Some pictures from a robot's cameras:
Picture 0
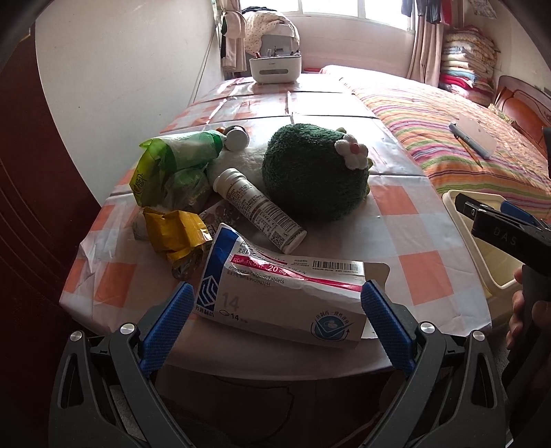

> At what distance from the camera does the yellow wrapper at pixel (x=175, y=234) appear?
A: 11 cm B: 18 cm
B
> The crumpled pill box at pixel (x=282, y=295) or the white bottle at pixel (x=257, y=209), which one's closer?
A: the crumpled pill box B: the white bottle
A
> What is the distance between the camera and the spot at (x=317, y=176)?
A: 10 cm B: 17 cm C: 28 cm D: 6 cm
B
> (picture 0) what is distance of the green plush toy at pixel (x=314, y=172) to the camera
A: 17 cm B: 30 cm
A
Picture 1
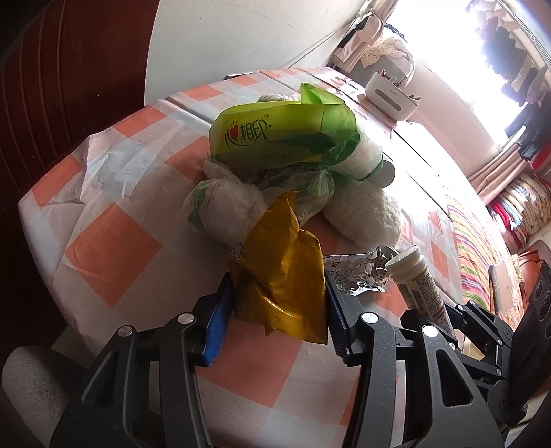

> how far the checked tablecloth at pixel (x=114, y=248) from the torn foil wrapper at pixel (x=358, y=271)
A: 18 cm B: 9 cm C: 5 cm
A
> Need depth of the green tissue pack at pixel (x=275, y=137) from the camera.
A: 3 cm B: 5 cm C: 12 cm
C
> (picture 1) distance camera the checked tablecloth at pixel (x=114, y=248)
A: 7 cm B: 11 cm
B
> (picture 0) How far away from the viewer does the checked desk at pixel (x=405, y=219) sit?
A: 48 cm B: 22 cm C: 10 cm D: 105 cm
B
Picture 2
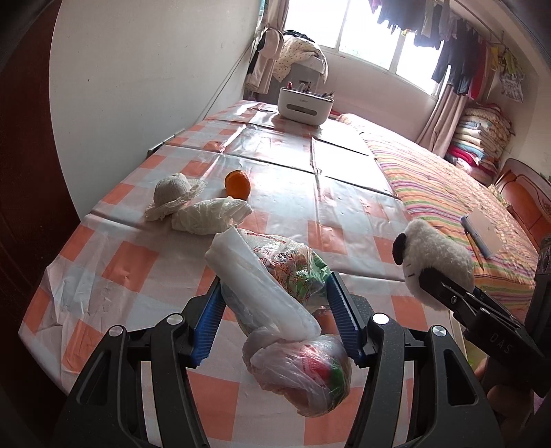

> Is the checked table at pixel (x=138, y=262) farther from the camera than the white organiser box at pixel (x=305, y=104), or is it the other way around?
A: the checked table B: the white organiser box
B
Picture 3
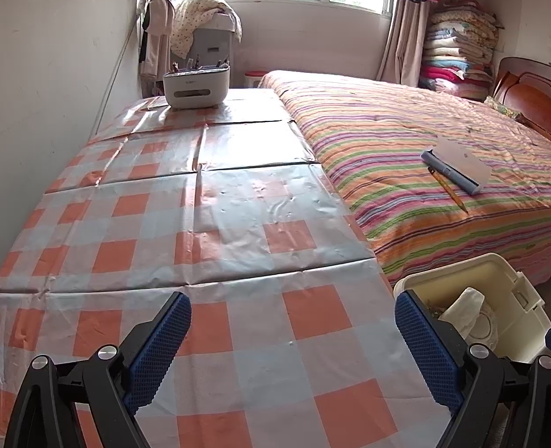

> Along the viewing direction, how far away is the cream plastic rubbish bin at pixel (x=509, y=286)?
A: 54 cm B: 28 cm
B
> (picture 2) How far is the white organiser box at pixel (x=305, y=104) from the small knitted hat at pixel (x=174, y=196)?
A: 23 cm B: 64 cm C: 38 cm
B
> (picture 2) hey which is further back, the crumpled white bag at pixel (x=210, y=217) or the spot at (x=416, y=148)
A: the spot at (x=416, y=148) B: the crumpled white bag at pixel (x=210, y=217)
A
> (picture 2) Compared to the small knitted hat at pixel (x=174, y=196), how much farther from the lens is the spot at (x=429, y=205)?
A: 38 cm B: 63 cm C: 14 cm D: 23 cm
D
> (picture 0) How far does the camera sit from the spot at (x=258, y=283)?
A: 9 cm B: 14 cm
B
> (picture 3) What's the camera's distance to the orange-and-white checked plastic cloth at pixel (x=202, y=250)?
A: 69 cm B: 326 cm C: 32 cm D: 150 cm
C
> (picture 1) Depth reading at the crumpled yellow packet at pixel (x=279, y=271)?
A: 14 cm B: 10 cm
B
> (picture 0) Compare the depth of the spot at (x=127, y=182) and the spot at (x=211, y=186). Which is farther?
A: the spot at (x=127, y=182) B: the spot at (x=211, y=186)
A
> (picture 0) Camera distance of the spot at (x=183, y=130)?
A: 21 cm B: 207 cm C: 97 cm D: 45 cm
D
